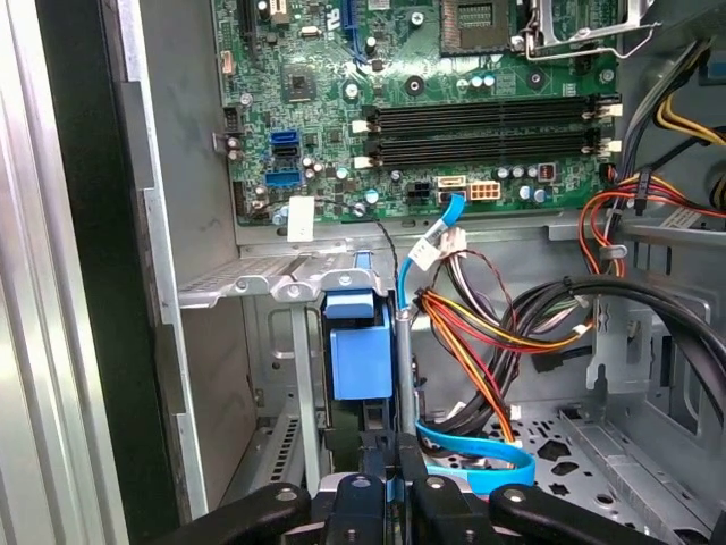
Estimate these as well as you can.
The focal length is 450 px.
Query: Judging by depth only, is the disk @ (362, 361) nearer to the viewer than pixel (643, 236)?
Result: yes
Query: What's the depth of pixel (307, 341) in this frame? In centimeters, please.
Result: 16.3 centimeters
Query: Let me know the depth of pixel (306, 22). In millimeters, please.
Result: 272 millimeters
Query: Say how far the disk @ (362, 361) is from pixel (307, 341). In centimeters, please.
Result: 2.1 centimeters
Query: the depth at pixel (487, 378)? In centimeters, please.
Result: 25.1 centimeters
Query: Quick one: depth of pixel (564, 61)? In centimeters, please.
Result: 27.4 centimeters
